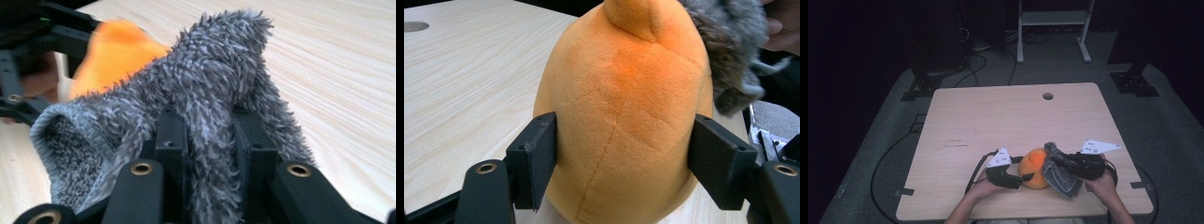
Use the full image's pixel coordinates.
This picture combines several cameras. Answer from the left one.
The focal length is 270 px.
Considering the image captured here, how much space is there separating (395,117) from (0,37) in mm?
327

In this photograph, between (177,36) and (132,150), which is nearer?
(132,150)

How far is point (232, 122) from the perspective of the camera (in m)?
0.088

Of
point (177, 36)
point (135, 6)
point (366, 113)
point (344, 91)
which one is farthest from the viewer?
point (135, 6)

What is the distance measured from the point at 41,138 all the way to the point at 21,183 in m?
0.178

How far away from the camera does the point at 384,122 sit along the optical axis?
0.250 meters

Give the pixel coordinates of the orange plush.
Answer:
(116, 52)

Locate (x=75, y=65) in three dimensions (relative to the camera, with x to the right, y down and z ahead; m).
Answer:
(-0.103, -0.039, 0.219)

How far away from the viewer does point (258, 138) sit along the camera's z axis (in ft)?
0.252

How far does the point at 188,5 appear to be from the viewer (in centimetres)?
47.0

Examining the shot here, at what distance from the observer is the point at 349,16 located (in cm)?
38.6

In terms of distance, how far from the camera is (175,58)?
9.2 cm

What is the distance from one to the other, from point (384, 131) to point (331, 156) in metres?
0.055

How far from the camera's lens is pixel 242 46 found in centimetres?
9.5

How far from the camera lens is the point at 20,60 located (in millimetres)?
193

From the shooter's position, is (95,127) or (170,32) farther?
(170,32)

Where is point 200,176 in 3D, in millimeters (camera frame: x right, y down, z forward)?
(1, 18, 78)

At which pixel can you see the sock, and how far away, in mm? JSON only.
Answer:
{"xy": [212, 81], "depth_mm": 90}

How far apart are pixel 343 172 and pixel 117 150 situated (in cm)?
19.4
